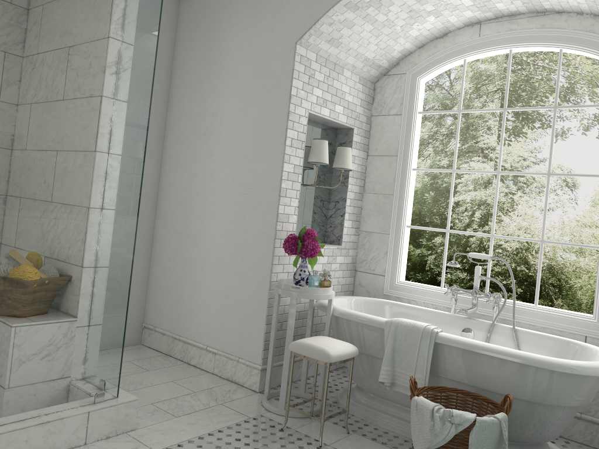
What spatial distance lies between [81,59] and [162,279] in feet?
8.38

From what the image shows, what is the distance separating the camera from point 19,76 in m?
2.57

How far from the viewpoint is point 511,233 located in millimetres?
9018

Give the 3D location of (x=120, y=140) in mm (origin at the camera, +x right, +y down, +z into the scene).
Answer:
(-1046, -362, 3023)

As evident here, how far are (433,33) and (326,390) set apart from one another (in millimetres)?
3125

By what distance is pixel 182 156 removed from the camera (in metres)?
4.83

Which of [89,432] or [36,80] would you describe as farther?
[89,432]

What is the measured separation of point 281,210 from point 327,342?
1134 millimetres

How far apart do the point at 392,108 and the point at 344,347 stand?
7.99 ft

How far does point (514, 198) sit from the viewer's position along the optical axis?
9034mm

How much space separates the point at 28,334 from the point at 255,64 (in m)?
2.67

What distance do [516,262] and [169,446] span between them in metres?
7.44

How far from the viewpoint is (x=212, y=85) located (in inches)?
183

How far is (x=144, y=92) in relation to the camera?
3.12 meters

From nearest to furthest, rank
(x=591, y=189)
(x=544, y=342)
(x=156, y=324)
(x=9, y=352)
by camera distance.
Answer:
(x=9, y=352) < (x=544, y=342) < (x=156, y=324) < (x=591, y=189)

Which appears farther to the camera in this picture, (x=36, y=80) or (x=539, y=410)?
(x=539, y=410)

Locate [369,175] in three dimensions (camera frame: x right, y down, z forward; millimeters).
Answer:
(670, -265, 4964)

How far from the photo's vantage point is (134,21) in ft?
9.97

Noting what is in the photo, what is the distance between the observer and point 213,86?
464 centimetres

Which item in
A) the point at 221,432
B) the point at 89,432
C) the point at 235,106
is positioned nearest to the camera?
the point at 89,432

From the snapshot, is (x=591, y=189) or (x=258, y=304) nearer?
(x=258, y=304)

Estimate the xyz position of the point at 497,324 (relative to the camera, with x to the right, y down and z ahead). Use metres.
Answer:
(1.47, 0.90, 3.85)

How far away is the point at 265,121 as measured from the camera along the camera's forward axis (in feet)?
13.8
